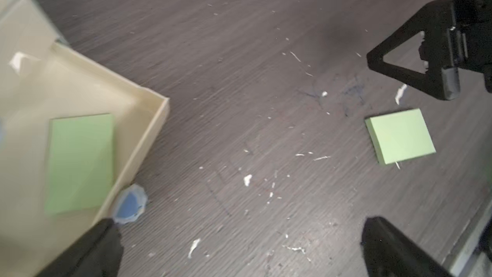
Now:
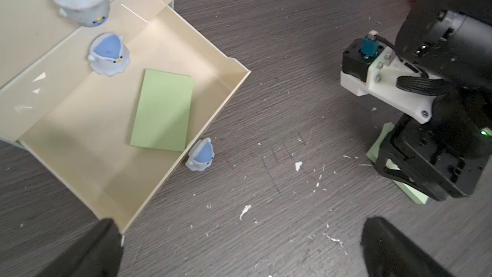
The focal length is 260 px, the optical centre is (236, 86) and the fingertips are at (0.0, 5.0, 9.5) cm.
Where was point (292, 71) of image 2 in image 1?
[229, 75]
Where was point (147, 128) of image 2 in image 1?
[64, 189]
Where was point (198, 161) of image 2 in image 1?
[123, 216]
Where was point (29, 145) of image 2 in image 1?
out of view
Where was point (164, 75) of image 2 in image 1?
[75, 122]
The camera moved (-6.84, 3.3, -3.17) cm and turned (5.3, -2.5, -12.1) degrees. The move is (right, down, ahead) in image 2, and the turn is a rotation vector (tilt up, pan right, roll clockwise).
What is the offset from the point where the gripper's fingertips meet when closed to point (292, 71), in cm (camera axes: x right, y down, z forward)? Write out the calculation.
Match in image 1: (229, 75)
Lens distortion: small
Corrected for the turn = (229, 75) rotated by (-5.3, 2.5, 12.1) degrees = (240, 99)
Shift in x = 240 - 292 = -52 px
Pixels from centre = 240 - 236 = 4 px
Depth = (focal length * move right - pixels from centre * move ahead) / shift = (260 * (-6.84) - 4 * (-3.17)) / (-52) = (-1778.4 - (-12.68)) / (-52) = -1765.72 / (-52) = 34.0 cm
Right of the camera ~ 7.3 cm
Down from the camera ~ -1.8 cm
Offset = (right, down, depth) - fingertips = (7.3, -1.8, 34.0) - (0.0, 5.0, 9.5) = (7.3, -6.8, 24.5) cm
Between the fingers? no
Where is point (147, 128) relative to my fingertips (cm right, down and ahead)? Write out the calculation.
Match in image 1: (64, 189)
Lens distortion: small
Corrected for the turn = (64, 189) rotated by (-5.3, 2.5, 12.1) degrees = (54, 176)
Shift in x = 54 - 147 = -93 px
Pixels from centre = 54 - 236 = -182 px
Depth = (focal length * move right - pixels from centre * move ahead) / shift = (260 * (-6.84) - (-182) * (-3.17)) / (-93) = (-1778.4 - 576.94) / (-93) = -2355.34 / (-93) = 25.3 cm
Right of the camera ~ -8.7 cm
Down from the camera ~ 3.9 cm
Offset = (right, down, depth) - fingertips = (-8.7, 3.9, 25.3) - (0.0, 5.0, 9.5) = (-8.7, -1.1, 15.8) cm
Between the fingers? no
